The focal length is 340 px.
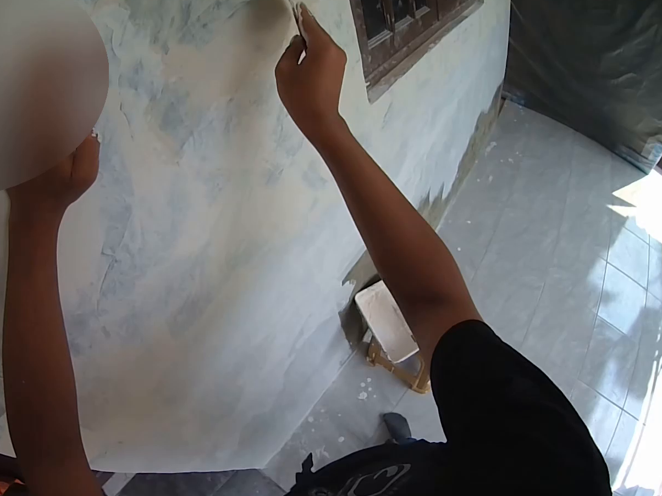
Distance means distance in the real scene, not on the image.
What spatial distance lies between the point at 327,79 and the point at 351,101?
299mm

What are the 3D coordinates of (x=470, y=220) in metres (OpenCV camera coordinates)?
(0.823, -0.163, 1.853)

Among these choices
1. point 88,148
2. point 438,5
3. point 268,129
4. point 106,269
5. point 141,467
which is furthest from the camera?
point 438,5

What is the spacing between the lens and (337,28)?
468 mm

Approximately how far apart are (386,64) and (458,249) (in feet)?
4.247

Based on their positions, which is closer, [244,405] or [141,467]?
[141,467]

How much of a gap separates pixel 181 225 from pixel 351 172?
22.5 centimetres

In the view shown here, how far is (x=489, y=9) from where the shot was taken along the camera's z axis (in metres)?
1.144

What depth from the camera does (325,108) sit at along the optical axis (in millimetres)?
324

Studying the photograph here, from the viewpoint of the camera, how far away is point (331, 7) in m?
0.433

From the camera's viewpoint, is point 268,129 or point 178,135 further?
point 268,129

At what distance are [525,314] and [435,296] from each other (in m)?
1.522

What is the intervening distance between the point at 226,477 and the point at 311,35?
169.9 cm

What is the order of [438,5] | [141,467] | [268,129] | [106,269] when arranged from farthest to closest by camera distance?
[438,5] > [141,467] > [268,129] > [106,269]

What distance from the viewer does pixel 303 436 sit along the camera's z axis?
53.26 inches

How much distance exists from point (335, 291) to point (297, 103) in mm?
698

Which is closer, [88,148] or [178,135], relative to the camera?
[88,148]

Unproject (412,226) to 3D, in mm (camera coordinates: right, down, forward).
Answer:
(84, -22, 338)

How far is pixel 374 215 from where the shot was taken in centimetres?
34.2

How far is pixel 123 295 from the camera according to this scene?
14.34 inches

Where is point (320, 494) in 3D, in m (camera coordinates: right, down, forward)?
(0.000, 0.281, 0.311)

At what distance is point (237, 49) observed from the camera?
0.345m

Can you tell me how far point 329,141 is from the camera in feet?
1.097
